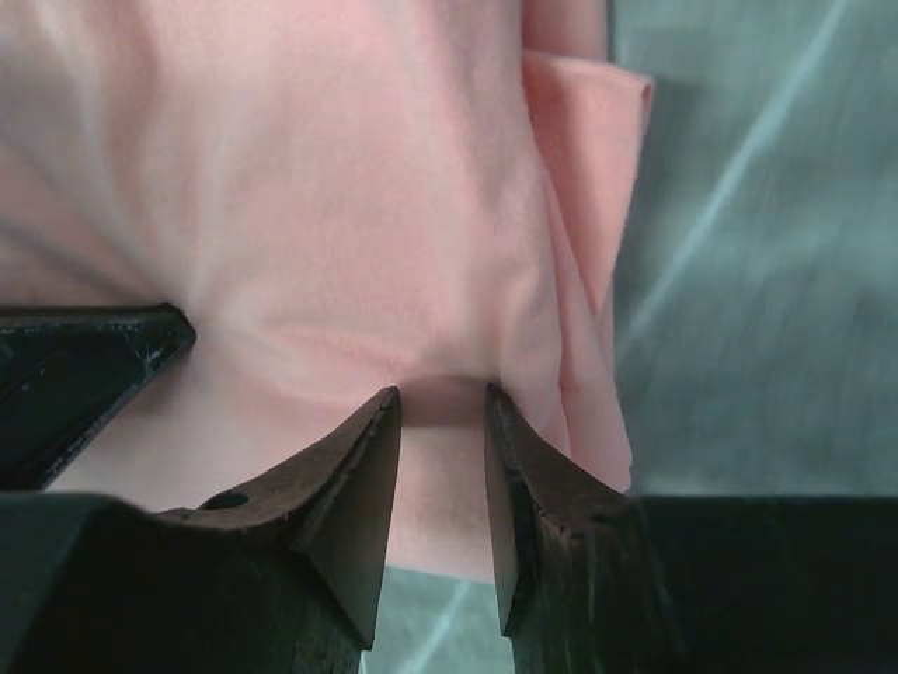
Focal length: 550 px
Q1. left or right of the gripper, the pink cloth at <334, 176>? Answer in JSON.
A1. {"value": "left"}

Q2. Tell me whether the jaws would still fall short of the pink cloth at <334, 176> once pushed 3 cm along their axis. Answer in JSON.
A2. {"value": true}

